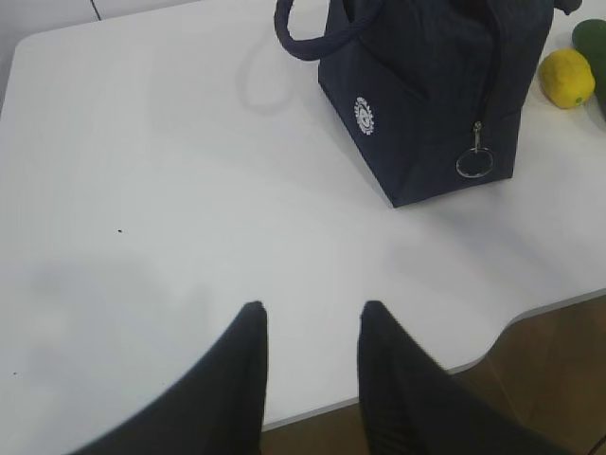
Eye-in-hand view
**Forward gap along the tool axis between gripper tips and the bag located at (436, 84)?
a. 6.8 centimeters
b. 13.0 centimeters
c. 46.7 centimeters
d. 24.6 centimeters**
d.

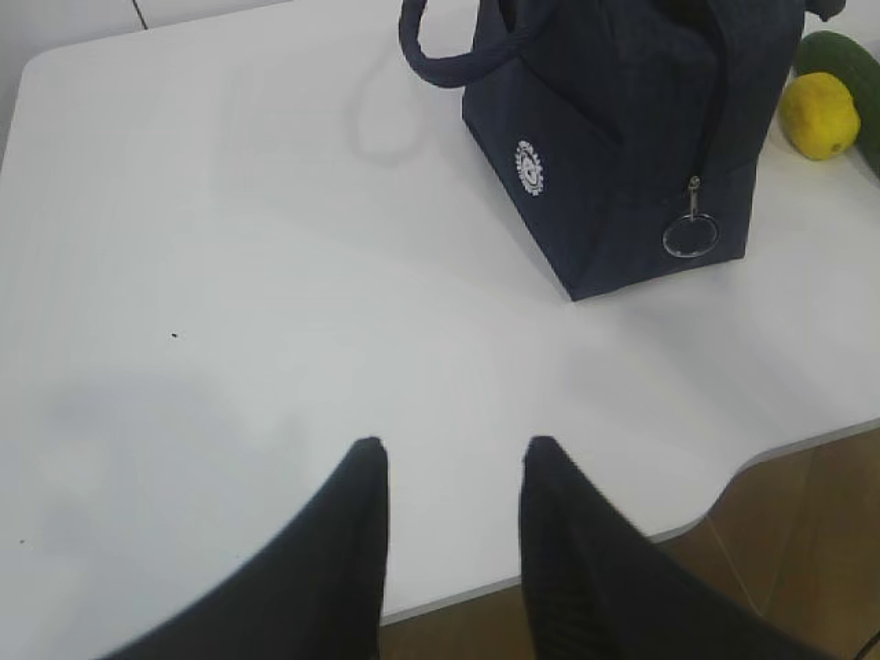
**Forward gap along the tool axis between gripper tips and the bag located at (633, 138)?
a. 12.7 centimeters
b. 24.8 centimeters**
b.

